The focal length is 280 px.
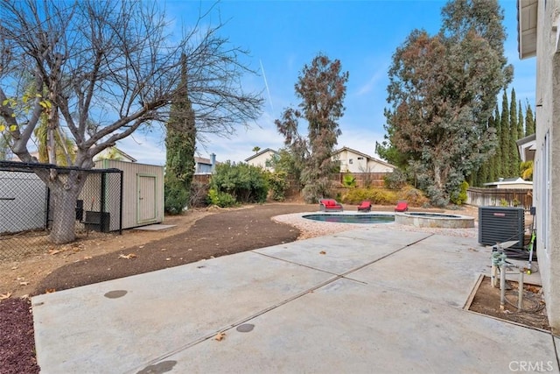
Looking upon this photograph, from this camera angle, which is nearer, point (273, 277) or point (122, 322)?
point (122, 322)

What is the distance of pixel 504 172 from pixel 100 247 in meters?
32.3

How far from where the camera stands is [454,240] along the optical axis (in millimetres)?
7207

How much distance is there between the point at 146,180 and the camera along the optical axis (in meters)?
9.68

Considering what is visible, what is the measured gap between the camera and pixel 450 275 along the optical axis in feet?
14.1

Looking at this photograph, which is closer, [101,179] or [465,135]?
[101,179]

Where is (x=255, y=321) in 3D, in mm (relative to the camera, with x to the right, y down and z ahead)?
(-249, 1348, 2775)

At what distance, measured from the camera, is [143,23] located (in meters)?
6.57

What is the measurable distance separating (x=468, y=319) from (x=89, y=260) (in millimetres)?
5980

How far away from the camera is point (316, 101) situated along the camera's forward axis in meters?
20.2

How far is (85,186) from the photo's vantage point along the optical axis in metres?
8.41

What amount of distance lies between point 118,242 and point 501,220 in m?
9.05

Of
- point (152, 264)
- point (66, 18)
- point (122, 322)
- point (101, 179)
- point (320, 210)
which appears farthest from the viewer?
point (320, 210)

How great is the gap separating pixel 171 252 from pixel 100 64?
4701 millimetres

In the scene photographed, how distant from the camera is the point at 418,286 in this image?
3.80m

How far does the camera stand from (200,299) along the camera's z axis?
3359 mm

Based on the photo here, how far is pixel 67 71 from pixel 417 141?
18470 mm

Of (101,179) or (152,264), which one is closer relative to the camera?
(152,264)

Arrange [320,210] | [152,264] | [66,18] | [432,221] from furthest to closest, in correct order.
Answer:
1. [320,210]
2. [432,221]
3. [66,18]
4. [152,264]

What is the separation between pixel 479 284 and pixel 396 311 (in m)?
1.79

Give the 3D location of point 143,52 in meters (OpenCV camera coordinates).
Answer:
(-3.26, -3.23, 6.65)

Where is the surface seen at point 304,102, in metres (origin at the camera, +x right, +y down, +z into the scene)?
(1.84, -6.27, 20.48)

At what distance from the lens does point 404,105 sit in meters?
18.8
